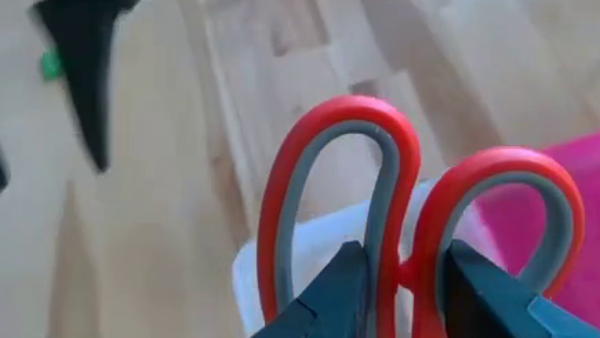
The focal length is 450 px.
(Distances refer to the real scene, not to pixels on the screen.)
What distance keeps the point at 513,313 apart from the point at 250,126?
0.268 m

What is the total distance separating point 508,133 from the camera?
292mm

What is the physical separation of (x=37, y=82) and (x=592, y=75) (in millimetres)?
408

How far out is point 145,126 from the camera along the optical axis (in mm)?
330

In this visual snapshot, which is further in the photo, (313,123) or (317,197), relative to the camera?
(317,197)

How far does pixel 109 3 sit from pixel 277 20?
0.195 metres

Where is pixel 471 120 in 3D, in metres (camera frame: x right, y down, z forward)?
(0.119, -0.034, 0.299)

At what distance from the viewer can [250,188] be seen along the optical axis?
0.299 metres

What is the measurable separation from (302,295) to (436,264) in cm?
3.4

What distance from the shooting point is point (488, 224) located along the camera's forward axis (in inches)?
10.36

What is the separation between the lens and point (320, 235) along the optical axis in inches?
10.00

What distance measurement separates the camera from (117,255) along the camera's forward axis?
0.291 metres

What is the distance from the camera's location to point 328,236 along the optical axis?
254 mm

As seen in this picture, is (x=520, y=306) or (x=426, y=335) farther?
(x=426, y=335)

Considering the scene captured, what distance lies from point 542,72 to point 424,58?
0.286 ft

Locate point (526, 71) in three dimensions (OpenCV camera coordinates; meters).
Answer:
(0.165, -0.072, 0.311)

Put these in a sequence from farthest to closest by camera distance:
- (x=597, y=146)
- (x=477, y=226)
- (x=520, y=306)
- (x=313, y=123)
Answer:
(x=597, y=146), (x=477, y=226), (x=313, y=123), (x=520, y=306)

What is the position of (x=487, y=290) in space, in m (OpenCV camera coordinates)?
(0.033, 0.021, 0.074)

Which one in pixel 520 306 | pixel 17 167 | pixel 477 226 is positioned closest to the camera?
pixel 520 306

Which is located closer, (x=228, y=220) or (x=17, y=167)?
(x=228, y=220)

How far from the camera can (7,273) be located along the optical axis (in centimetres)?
29.6

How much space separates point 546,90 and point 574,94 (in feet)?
0.064

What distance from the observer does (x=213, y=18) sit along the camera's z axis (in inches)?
14.41
